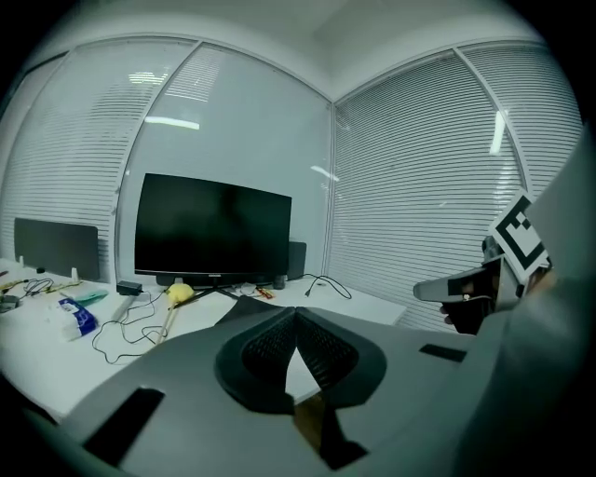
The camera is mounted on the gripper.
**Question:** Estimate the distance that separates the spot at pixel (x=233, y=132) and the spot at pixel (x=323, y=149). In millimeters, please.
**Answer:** It comes to 715 mm.

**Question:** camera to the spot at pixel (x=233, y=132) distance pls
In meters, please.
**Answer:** The camera is 0.631 m from the spot at pixel (x=233, y=132).

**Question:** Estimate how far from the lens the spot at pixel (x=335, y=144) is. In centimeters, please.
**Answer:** Estimated at 107.3 cm.

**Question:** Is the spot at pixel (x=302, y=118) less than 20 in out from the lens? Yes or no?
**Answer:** No.

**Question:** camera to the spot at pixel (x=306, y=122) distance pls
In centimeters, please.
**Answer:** 92.3 cm or so.

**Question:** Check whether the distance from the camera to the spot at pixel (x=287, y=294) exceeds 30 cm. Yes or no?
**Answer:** Yes.

